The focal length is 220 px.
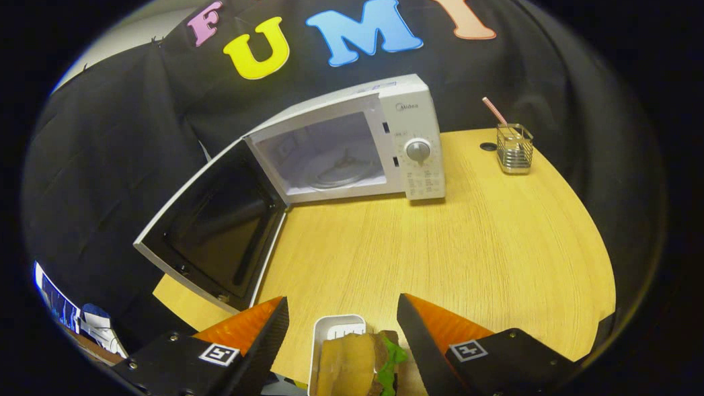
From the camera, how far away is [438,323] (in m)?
0.091

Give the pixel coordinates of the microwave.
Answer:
[349,144]

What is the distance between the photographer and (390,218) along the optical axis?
41.5 cm

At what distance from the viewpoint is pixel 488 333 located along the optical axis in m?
0.072

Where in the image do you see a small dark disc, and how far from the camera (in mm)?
[488,146], 539 mm

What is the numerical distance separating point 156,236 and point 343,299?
28.4cm

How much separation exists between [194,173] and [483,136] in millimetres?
1287

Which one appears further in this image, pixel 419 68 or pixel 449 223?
pixel 419 68

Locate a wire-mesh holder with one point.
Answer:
[515, 149]

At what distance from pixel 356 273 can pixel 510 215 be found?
0.989ft

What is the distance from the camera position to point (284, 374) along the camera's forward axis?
0.651 ft

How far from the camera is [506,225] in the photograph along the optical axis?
1.020 feet

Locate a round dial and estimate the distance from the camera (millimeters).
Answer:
(419, 150), 342 millimeters

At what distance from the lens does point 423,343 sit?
80 millimetres

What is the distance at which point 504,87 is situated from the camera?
53.1cm

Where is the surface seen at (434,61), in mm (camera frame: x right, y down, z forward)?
(285, -541, 573)

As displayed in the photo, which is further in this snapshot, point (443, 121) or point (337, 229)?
point (443, 121)

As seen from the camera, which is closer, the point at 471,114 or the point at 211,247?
the point at 211,247

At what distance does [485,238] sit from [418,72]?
65.2 cm

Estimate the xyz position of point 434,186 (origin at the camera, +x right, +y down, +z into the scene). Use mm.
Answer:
(156, -27, 396)

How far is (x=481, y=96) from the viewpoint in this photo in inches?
23.52

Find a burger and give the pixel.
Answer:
[356, 375]

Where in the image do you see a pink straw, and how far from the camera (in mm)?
(493, 109), 418 mm
